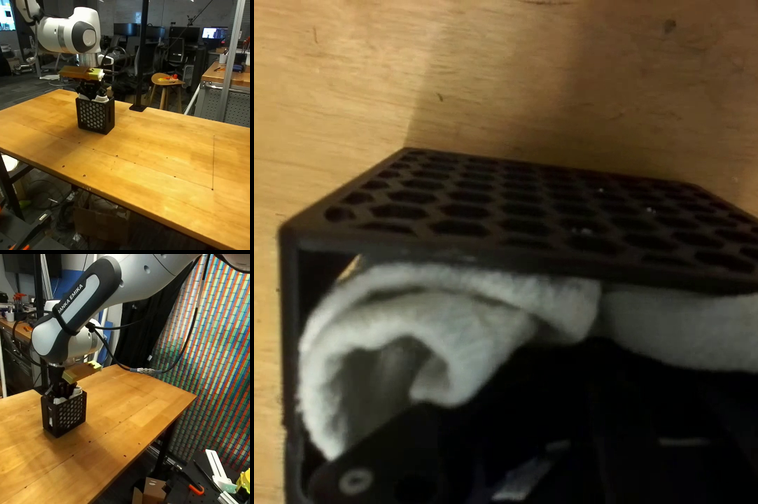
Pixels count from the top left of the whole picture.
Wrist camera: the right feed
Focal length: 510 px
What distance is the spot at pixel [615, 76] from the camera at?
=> It's roughly 8.7 in from the lens.
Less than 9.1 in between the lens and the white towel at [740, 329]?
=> yes
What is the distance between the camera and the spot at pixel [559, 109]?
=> About 8.9 in from the camera.
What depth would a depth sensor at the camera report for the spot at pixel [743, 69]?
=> Close to 8.6 in.
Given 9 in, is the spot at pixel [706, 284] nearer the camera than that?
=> yes
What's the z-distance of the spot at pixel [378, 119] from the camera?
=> Approximately 9.0 in.
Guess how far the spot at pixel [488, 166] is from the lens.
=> It's 8.1 in away.
